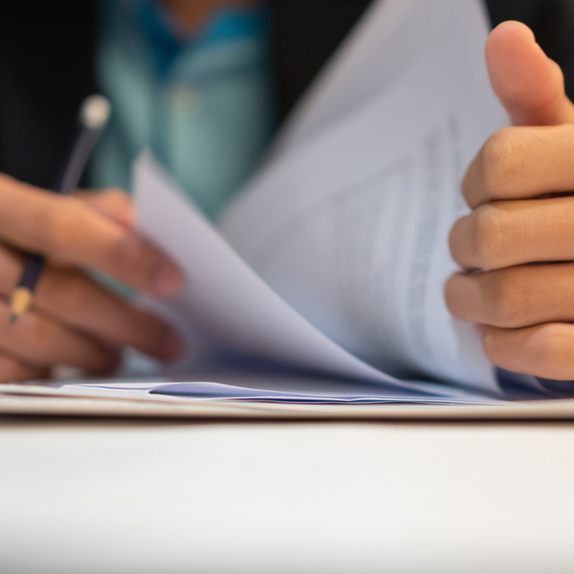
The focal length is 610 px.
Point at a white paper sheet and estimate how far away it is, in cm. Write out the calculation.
Location: (231, 289)
Edge pixels: (134, 187), (415, 388)
Size in pixels = √((415 - 134)² + (388 - 187)²) = 345 px
True size ≈ 11.0 cm
Distance = focal length · true size / size in pixels = 610 · 11.0 / 345 = 19.4 cm
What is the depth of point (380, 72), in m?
0.220
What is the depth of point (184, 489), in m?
0.132
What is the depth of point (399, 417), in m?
0.157
